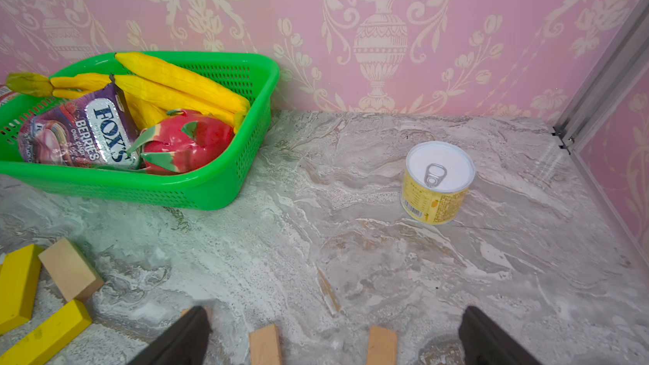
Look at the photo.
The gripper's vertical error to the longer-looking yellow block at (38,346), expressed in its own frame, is sixteen centimetres down.
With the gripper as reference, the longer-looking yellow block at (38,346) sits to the left.
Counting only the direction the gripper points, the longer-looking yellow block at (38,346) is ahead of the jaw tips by nine centimetres.
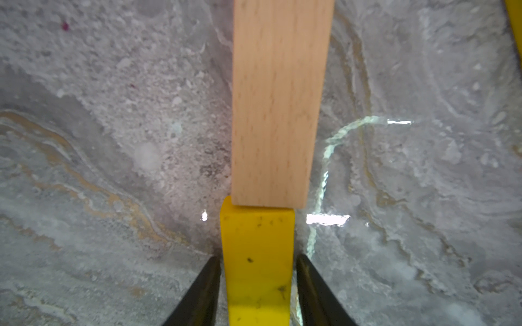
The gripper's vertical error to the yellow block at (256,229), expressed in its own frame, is three centimetres up.
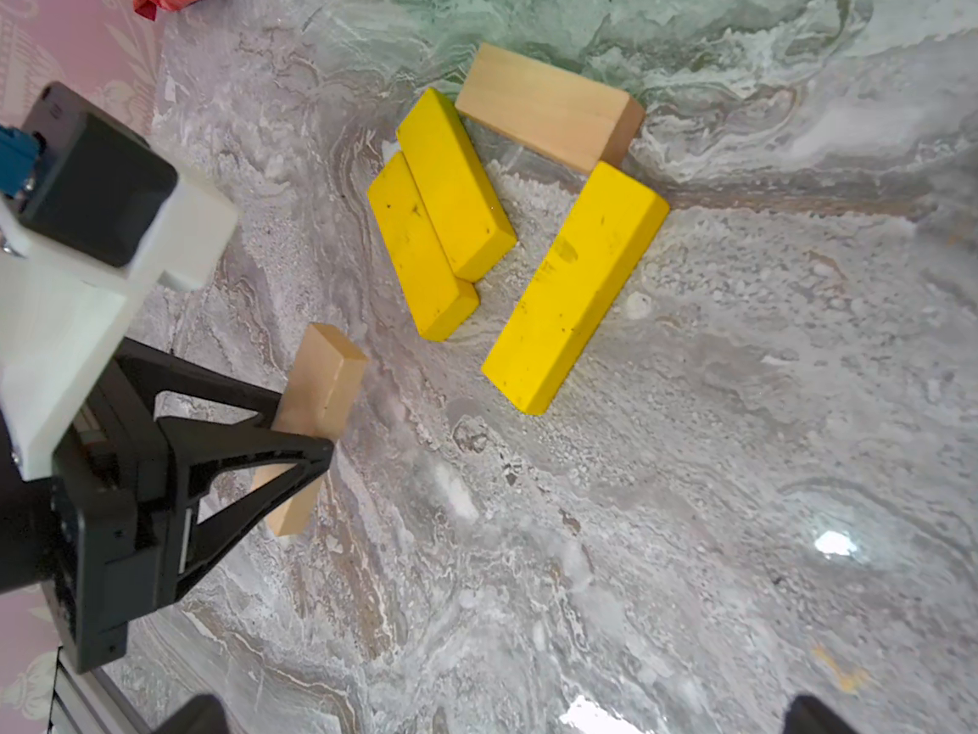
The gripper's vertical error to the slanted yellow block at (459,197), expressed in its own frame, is five centimetres up.
